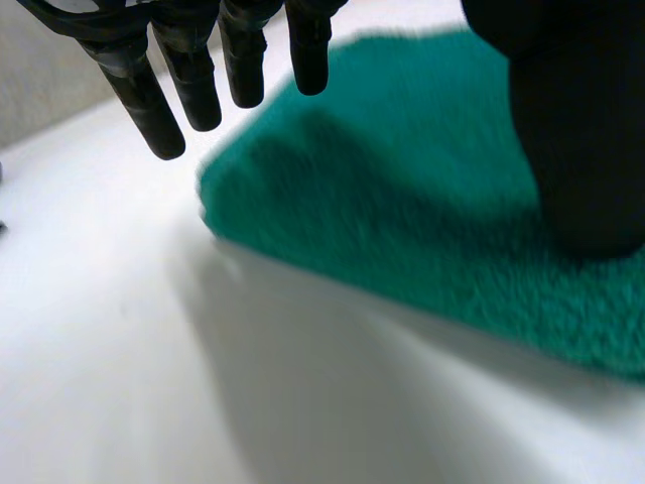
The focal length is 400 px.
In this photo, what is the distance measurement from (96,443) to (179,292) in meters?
0.071

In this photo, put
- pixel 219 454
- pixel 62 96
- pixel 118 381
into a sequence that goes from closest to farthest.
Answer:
pixel 219 454, pixel 118 381, pixel 62 96

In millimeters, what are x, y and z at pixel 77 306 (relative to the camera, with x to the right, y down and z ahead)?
(-130, 32, 208)

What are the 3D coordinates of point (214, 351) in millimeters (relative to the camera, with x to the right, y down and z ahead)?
(-45, 43, 161)

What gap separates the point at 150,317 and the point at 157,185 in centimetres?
13.8

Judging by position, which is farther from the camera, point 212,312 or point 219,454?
point 212,312

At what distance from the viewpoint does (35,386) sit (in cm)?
17.3

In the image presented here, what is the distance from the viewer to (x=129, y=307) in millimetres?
195

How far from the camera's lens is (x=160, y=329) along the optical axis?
0.178m

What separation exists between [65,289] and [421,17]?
16.48 inches

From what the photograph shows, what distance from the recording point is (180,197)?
266 millimetres

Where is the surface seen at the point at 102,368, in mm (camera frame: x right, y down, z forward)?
(-96, 53, 170)

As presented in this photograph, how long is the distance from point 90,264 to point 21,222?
0.429ft

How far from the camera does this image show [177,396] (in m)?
0.150

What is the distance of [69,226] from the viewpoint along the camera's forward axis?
28.2 cm

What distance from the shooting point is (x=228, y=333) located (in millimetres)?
166

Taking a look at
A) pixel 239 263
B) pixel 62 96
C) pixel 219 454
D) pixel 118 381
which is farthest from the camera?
pixel 62 96

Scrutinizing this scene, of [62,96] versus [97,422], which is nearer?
[97,422]

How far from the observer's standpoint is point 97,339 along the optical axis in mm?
184

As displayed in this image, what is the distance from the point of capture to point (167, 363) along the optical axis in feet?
0.533

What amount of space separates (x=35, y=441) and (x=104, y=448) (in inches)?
1.32

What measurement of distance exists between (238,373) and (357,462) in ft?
0.184
